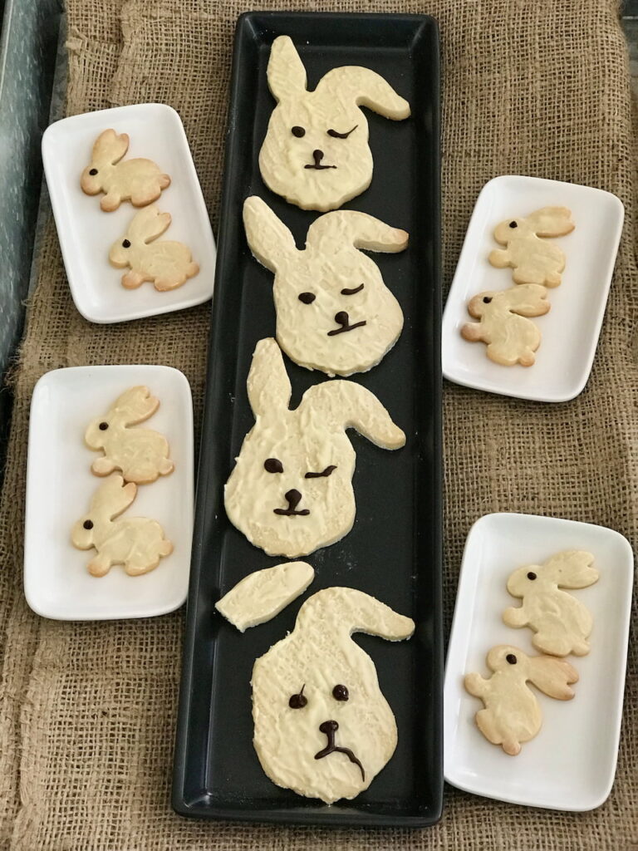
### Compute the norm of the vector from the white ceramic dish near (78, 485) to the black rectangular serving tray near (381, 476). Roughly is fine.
~150 millimetres

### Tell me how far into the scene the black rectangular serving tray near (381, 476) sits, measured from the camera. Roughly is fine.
~659 millimetres

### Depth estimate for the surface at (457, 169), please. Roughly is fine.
~740 millimetres

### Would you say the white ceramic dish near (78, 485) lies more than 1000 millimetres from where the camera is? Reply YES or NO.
NO

